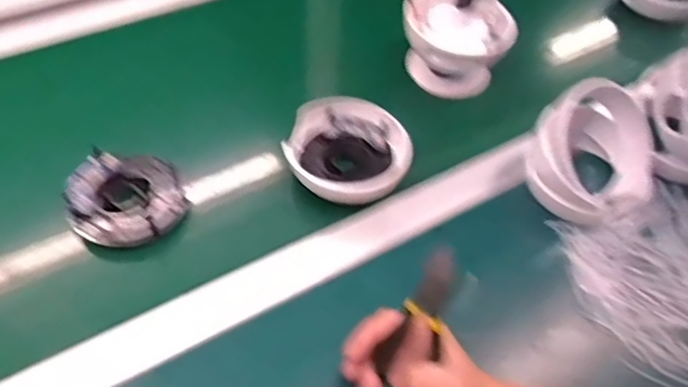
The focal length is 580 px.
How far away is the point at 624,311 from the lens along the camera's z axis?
1.640 feet

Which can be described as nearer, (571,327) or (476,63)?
(571,327)

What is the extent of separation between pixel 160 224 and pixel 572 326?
0.373m

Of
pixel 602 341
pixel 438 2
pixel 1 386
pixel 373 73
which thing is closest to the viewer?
pixel 1 386

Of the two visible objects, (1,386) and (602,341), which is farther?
(602,341)

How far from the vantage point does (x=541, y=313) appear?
503mm

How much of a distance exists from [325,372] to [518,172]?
0.938 ft

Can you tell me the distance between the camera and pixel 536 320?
501 mm

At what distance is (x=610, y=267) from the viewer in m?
0.528

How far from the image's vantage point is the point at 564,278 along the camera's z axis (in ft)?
1.698

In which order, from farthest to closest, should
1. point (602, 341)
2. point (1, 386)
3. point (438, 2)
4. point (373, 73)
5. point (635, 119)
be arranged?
point (373, 73) > point (438, 2) > point (635, 119) > point (602, 341) > point (1, 386)

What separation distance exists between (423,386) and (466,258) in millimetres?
173

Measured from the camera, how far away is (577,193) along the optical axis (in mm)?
522

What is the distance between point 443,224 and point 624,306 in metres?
0.170

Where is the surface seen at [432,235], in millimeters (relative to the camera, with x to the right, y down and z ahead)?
(82, 39, 532)

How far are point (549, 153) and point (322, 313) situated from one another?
10.00 inches

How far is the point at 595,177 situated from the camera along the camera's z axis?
624 millimetres

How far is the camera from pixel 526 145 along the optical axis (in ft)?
1.975

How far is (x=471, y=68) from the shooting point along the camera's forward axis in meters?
0.617

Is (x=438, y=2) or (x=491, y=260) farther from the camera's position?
(x=438, y=2)

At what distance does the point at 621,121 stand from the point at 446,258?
0.237 meters

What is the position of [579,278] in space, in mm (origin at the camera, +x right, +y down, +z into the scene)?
(212, 77, 519)

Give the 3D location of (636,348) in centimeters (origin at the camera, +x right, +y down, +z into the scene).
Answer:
(24.4, 13.0, 48.2)
